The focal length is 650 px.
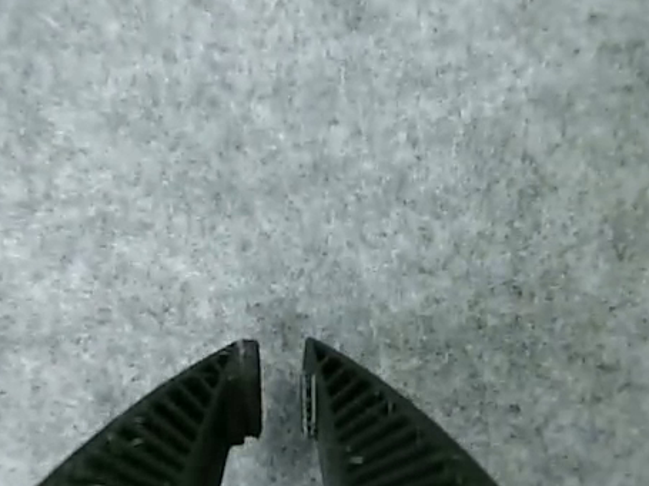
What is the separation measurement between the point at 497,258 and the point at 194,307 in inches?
2.39

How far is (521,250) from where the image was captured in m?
0.129

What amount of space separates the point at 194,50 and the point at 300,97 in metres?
0.025

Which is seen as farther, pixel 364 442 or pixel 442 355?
pixel 442 355

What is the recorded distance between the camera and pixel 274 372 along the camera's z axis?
5.06 inches

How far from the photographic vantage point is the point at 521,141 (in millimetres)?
131

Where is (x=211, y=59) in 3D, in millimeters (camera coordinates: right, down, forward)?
(-24, -39, 135)

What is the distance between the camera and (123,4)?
0.137 metres

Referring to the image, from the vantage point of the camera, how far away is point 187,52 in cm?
13.6

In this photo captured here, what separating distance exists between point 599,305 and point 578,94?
0.136 feet

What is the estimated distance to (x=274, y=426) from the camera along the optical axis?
5.02 inches

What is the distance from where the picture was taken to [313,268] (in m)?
0.130

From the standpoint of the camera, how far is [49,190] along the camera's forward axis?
0.134m

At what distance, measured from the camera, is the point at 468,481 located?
0.086 meters

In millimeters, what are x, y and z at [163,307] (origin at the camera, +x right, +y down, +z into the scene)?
(-33, 13, 130)

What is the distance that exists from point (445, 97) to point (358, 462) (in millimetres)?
76

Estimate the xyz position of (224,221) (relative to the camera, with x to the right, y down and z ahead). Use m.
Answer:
(-0.020, -0.004, 0.132)

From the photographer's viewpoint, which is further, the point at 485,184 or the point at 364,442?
the point at 485,184

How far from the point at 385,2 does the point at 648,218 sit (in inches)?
2.63
